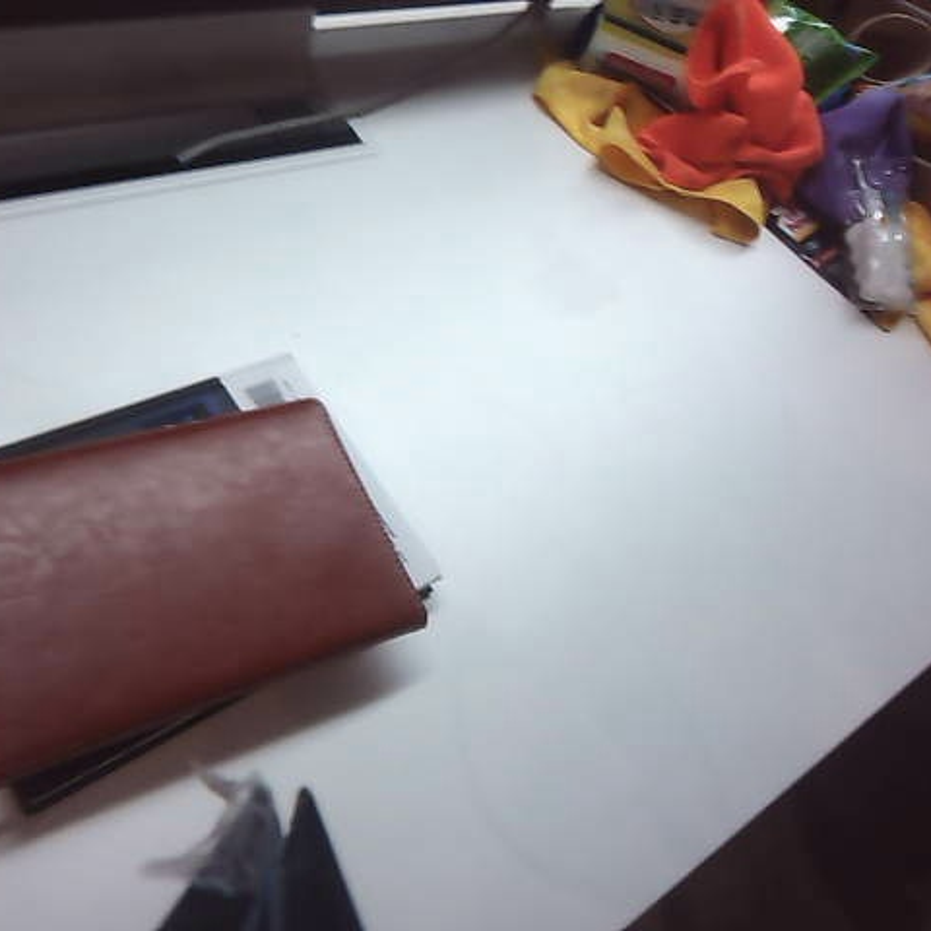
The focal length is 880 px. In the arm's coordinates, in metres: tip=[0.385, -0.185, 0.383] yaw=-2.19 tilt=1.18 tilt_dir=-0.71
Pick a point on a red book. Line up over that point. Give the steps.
Red book: pixel (163, 571)
Spot straight below the gripper: below the image
Gap right in the image: about -0.025 m
Gap up in the image: about 0.197 m
Image right, in the arm's axes = (cos(yaw), sin(yaw)) = (cos(-2.19), sin(-2.19)) = (-0.580, -0.814)
Image up, in the arm's axes = (-sin(yaw), cos(yaw)) = (0.814, -0.580)
Move = gap right * image right + gap up * image up = -0.025 * (-0.580, -0.814) + 0.197 * (0.814, -0.580) = (0.175, -0.094) m
Target = tip + move = (0.385, -0.185) + (0.175, -0.094) = (0.560, -0.279) m
Distance to move = sqrt(0.175^2 + (-0.094)^2) = 0.199 m
Already lined up (within 0.02 m)? 0.199 >= 0.02, so no
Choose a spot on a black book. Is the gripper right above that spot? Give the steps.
Black book: pixel (97, 425)
Spot straight below the gripper: below the image
Gap right in the image: about -0.075 m
Gap up in the image: about 0.292 m
Image right, in the arm's axes = (cos(yaw), sin(yaw)) = (cos(-2.19), sin(-2.19)) = (-0.580, -0.814)
Image up, in the arm's axes = (-sin(yaw), cos(yaw)) = (0.814, -0.580)
Move = gap right * image right + gap up * image up = -0.075 * (-0.580, -0.814) + 0.292 * (0.814, -0.580) = (0.281, -0.108) m
Target = tip + move = (0.385, -0.185) + (0.281, -0.108) = (0.666, -0.293) m
Distance to move = sqrt(0.281^2 + (-0.108)^2) = 0.301 m
Lined up (within 0.02 m)? 0.301 >= 0.02, so no
